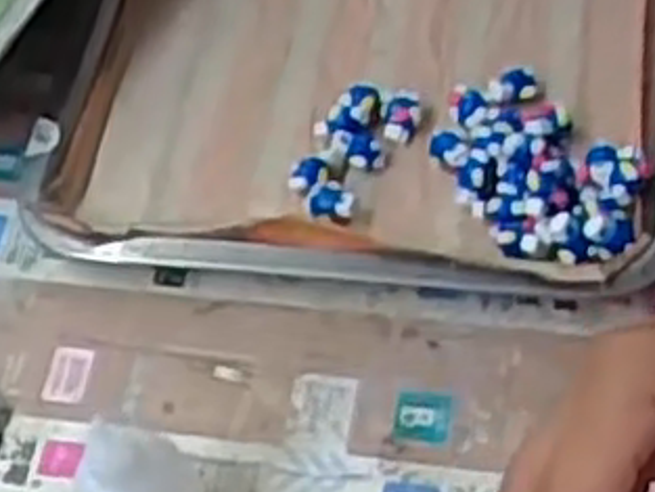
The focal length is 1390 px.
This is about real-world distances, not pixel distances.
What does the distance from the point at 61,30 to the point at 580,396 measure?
0.324m

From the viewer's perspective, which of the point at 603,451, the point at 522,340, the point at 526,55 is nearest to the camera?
the point at 603,451

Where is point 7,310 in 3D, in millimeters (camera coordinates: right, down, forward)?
(-125, 25, 541)

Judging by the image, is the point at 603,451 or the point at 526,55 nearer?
the point at 603,451

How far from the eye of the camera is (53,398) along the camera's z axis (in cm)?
52.2

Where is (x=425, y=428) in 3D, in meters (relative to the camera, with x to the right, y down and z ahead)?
(0.035, 0.065, 0.499)

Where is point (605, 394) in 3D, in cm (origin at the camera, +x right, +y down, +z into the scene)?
(7.3, 3.9, 36.7)

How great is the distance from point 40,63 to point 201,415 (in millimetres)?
185

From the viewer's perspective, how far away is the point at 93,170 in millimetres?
555

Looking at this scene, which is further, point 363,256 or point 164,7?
point 164,7

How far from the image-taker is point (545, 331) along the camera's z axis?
513mm

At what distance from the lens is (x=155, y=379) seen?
1.702ft

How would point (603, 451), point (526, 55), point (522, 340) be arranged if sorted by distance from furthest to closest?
point (526, 55), point (522, 340), point (603, 451)

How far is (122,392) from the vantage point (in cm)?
51.8

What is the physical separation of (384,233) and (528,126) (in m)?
0.070

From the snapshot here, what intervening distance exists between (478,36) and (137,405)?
21.3cm

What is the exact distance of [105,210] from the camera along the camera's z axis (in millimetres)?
539

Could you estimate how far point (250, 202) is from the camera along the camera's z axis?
0.554m

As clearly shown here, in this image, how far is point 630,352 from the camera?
1.205ft

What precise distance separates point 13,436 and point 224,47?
19.1 centimetres

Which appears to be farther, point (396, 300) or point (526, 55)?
point (526, 55)

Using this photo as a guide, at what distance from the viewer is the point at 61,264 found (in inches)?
21.43

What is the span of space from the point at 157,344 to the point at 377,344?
8.3cm
